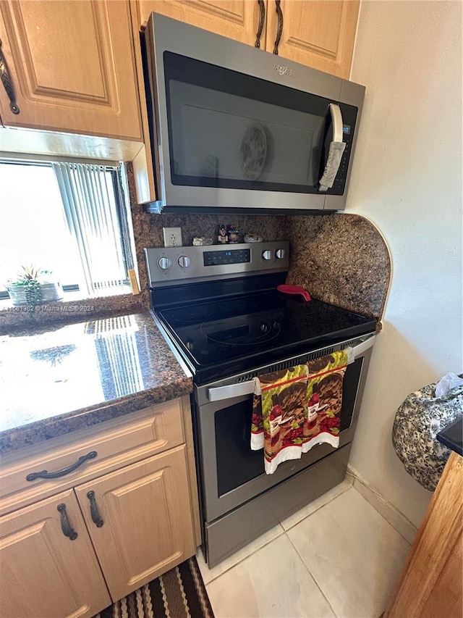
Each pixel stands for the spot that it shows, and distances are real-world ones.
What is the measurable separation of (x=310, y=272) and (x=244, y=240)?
1.29ft

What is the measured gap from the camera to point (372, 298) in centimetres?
112

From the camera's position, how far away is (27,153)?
3.16 feet

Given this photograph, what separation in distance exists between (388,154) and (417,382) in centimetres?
89

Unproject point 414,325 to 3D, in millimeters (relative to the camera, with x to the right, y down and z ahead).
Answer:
(711, 65, 1000)

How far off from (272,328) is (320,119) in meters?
0.79

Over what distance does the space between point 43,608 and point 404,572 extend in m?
1.03

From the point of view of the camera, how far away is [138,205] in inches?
43.6

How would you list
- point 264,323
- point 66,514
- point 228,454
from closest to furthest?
point 66,514, point 228,454, point 264,323

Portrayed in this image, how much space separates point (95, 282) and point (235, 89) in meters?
0.95

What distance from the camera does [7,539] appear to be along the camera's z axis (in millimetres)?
622

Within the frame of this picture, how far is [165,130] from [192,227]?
0.51 metres

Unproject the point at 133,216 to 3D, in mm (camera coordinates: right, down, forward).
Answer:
(-423, -397, 1113)

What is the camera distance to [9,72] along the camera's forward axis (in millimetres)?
613

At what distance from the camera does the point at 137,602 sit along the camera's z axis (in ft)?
3.10

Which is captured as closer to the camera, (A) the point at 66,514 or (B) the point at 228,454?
(A) the point at 66,514

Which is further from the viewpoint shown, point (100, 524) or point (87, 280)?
point (87, 280)

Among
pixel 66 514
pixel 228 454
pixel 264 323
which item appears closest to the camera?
pixel 66 514

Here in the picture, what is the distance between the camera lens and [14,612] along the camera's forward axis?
69 cm

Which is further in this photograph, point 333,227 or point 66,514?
point 333,227

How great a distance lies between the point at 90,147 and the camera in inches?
34.4

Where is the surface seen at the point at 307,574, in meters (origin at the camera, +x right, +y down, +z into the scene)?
(0.31, 1.07, 1.04)

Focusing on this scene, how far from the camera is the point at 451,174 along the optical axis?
837mm
